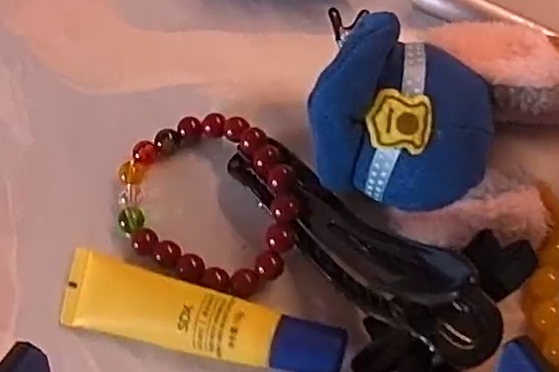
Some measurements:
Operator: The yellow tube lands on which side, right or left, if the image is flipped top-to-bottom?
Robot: left
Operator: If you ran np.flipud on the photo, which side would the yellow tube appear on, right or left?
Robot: left
